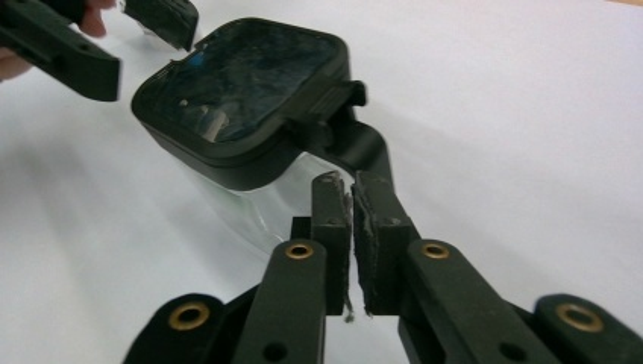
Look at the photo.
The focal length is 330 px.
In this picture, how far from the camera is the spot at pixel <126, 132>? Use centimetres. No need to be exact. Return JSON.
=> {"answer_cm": 26}
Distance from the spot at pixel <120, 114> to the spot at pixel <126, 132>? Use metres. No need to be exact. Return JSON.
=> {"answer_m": 0.03}
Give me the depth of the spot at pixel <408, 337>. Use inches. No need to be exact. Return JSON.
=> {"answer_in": 3}
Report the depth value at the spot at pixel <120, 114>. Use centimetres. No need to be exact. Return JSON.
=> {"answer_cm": 28}
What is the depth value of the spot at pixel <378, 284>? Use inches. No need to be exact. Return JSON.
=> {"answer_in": 3}
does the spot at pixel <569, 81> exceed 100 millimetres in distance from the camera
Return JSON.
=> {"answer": true}
